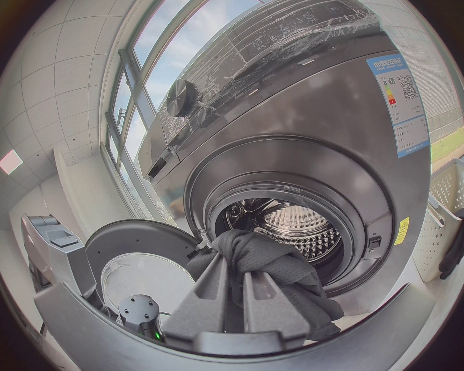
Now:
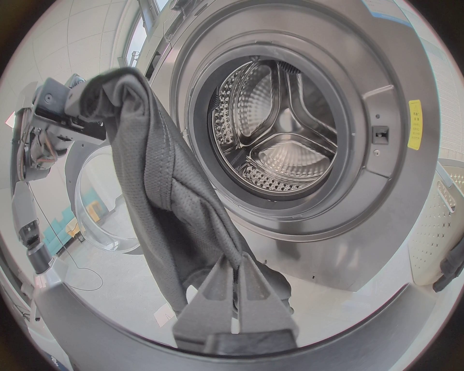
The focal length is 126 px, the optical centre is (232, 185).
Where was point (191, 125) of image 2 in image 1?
[213, 231]
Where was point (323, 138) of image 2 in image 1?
hidden
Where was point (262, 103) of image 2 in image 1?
hidden
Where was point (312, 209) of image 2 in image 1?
[328, 280]
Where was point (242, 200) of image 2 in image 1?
hidden
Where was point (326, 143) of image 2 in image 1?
hidden
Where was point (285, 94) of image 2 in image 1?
hidden
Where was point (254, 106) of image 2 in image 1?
hidden
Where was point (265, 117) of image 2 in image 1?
hidden
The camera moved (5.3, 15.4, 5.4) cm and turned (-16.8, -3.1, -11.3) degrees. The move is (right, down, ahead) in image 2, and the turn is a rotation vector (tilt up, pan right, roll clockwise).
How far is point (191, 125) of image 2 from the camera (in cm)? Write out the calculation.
Match in image 1: (213, 231)
Lens distortion: too large to triangulate
Depth ≈ 27.2 cm
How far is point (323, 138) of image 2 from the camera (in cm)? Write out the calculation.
Match in image 1: hidden, so can't triangulate
Depth ≈ 35.4 cm
